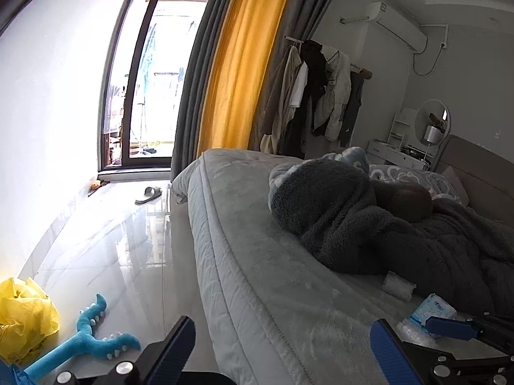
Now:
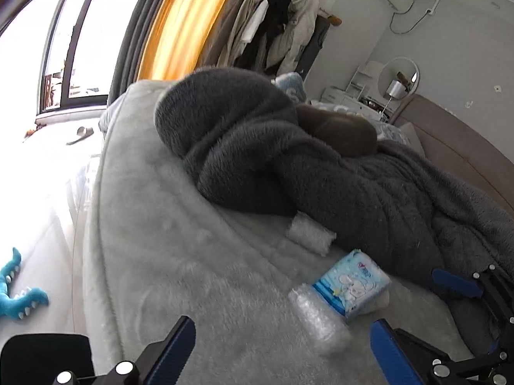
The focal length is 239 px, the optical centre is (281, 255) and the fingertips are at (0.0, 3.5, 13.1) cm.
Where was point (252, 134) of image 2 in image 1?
[360, 219]
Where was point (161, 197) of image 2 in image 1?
[295, 265]
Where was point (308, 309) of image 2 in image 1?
[412, 332]
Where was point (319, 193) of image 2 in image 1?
[404, 257]
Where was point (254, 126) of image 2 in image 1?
[360, 212]
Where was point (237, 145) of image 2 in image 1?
[351, 227]
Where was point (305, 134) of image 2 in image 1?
[392, 215]
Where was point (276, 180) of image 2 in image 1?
[372, 249]
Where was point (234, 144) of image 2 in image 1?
[349, 227]
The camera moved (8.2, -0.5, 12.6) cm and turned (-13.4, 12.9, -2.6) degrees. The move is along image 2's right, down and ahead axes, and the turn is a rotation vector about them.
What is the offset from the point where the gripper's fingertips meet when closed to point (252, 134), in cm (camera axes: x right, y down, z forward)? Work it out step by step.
Same point in image 1: (360, 219)
Lens distortion: too large to triangulate
Depth by eye ≈ 24.1 cm
Right of the camera ≈ -3.2 cm
Down from the camera ≈ -13.5 cm
From the fingertips = (right, down, depth) − fingertips = (-3.2, -13.5, 24.1) − (0.0, 3.5, 13.1) = (-3.2, -17.0, 11.0) cm
If I closed now, would that point be between the fingertips? no
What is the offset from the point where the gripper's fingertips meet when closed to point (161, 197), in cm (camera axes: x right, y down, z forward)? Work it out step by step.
Same point in image 1: (295, 265)
Lens distortion: too large to triangulate
Depth by eye ≈ 25.9 cm
Right of the camera ≈ -14.5 cm
Down from the camera ≈ -7.0 cm
From the fingertips = (right, down, depth) − fingertips = (-14.5, -7.0, 25.9) − (0.0, 3.5, 13.1) = (-14.5, -10.5, 12.8) cm
If I closed now, would that point be between the fingertips? no
